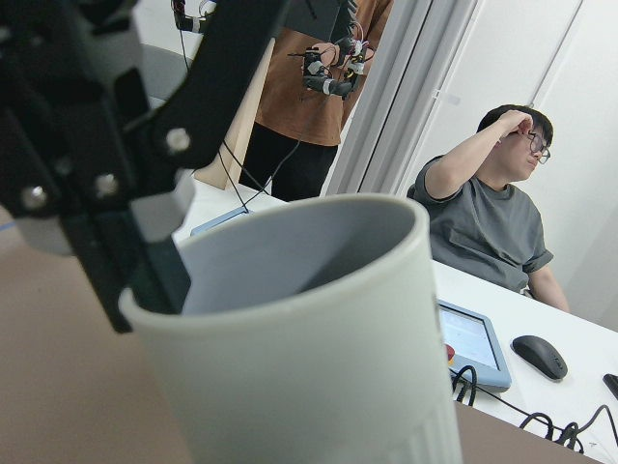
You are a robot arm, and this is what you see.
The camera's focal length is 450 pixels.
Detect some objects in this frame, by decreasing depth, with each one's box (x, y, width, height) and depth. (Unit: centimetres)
black computer mouse: [511, 335, 57, 45], 87.1 cm
blue tablet device: [437, 300, 74, 92], 82.6 cm

